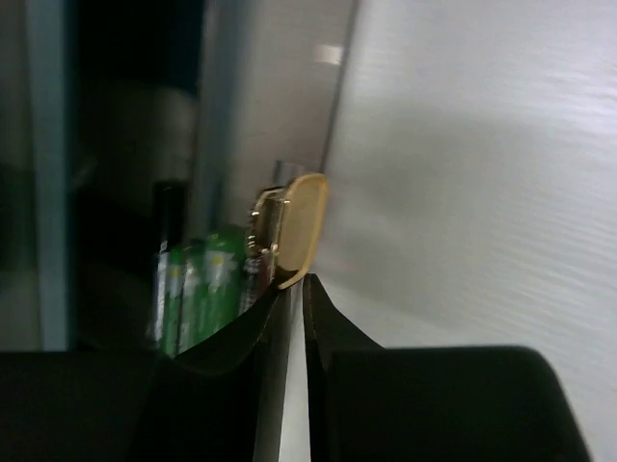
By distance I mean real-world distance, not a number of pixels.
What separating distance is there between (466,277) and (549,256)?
2.9cm

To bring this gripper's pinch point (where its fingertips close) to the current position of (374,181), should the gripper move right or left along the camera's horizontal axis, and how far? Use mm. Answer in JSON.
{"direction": "right", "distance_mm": 31}

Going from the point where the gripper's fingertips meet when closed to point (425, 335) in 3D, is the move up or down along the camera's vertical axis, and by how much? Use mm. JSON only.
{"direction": "down", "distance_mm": 22}

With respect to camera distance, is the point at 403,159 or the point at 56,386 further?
the point at 403,159

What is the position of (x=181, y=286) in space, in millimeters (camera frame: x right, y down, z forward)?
(-60, 25, 177)

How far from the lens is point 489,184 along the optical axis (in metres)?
0.13

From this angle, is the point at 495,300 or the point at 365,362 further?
the point at 495,300

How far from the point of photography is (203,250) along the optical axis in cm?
17.2

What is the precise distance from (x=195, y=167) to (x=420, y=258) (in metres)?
0.12

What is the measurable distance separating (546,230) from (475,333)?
0.152 feet

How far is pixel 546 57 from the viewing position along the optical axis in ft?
0.39

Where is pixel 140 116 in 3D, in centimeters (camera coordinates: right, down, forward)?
(-8.9, -6.1, 19.8)

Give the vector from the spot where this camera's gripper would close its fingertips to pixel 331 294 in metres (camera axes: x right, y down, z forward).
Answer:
(0.014, 0.008, 0.022)

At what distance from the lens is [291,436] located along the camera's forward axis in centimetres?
19.7

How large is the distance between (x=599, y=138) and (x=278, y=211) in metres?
0.11

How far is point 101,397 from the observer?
32 millimetres

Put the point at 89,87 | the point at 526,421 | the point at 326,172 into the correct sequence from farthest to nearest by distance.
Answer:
the point at 89,87
the point at 326,172
the point at 526,421

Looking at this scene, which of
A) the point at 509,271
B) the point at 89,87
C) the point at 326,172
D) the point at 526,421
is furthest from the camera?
the point at 89,87

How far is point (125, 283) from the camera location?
23.7 cm

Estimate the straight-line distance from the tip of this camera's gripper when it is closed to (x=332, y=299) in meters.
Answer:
0.03

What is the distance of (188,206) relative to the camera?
0.20 meters

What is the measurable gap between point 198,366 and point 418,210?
0.345 ft

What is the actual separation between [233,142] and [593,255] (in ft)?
0.48

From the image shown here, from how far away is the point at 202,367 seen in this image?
67mm

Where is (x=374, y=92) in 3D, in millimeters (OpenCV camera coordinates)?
(24, -54, 144)

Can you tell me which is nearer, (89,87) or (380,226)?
(380,226)

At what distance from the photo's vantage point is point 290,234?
0.15m
